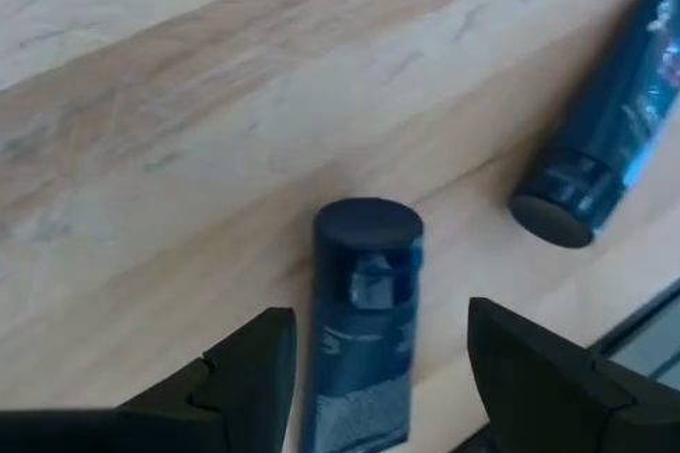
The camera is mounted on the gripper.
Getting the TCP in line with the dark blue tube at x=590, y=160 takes 0.065 meters right and 0.030 meters up.
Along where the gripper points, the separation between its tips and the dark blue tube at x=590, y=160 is 0.037 meters.
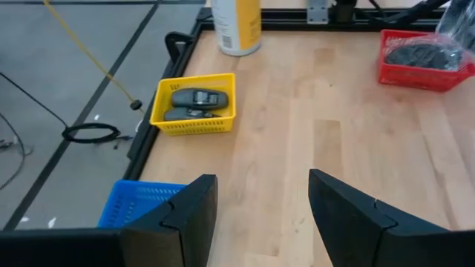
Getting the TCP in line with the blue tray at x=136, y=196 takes 0.178 meters left and 0.170 meters down.
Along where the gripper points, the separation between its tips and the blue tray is 0.234 meters.
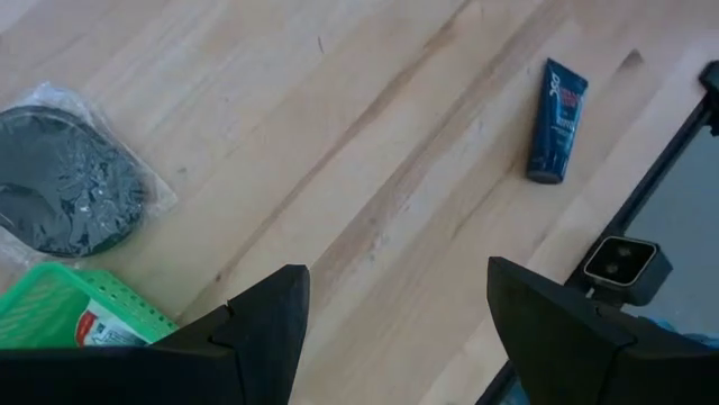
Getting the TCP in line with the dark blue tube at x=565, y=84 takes 0.160 meters right and 0.048 meters up.
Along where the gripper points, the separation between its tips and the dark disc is 0.114 meters.
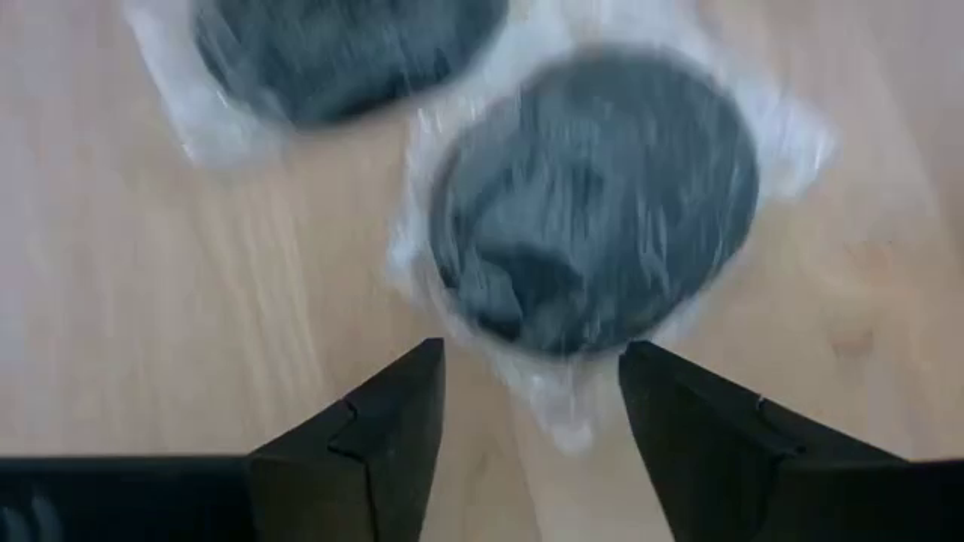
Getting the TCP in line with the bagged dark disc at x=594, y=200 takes 0.020 meters right and 0.027 meters up.
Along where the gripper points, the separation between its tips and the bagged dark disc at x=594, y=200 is 0.040 meters.
